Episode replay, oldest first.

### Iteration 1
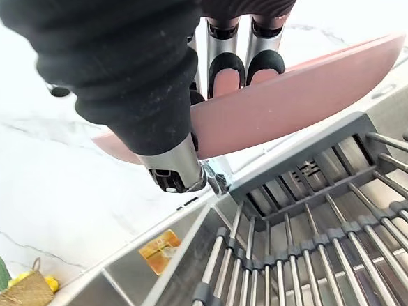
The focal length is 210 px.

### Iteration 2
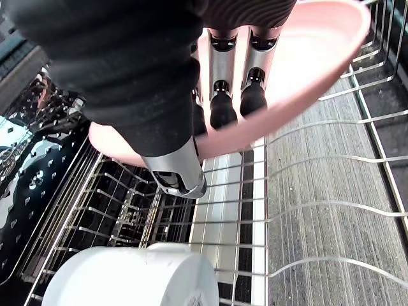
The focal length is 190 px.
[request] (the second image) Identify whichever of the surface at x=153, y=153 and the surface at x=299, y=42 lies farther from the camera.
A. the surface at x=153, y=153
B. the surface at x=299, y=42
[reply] B
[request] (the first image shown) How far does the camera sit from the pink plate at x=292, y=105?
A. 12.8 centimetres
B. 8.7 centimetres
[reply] B
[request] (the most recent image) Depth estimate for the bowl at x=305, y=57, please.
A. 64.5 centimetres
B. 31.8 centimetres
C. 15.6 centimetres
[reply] C
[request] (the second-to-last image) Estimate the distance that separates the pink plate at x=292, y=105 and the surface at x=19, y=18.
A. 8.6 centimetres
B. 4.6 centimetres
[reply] A
